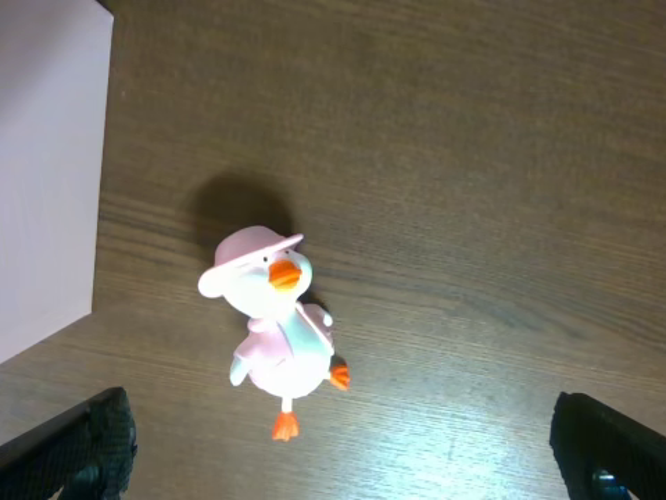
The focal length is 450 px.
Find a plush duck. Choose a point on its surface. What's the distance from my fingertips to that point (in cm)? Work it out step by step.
Where the fingertips would meet: at (347, 413), depth ≈ 9.5 cm
Plush duck: at (258, 275), depth ≈ 24.8 cm
Forward = object depth - fingertip depth = 24.8 - 9.5 = 15.3 cm
Right of the fingertips ≈ -4.9 cm
Down from the fingertips ≈ -2.0 cm
Total distance = √(forward² + right² + down²) = √(15.3² + (-4.9)² + (-2.0)²) = 16.2 cm
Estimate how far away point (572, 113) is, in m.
0.302
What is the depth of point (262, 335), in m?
0.259
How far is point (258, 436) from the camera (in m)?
0.313
